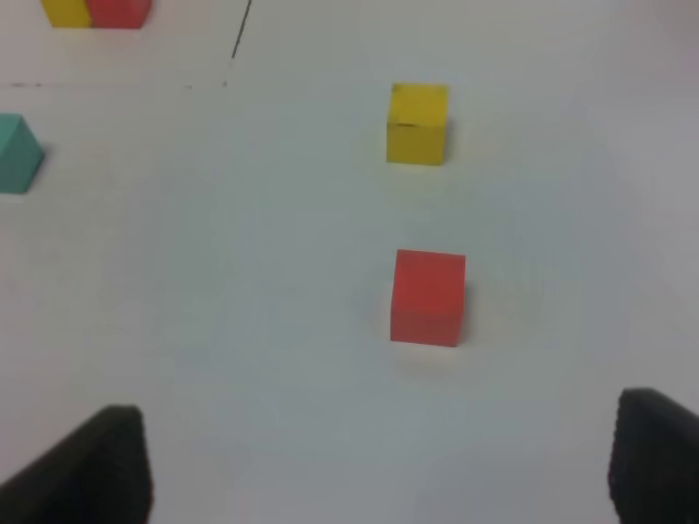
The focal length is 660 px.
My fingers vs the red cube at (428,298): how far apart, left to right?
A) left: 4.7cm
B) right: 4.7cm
B
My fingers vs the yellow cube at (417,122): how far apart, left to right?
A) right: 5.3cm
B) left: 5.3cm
A
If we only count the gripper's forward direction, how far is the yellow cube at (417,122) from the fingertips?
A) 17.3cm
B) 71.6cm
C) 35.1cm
C
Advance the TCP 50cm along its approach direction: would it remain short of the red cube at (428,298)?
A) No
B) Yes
A
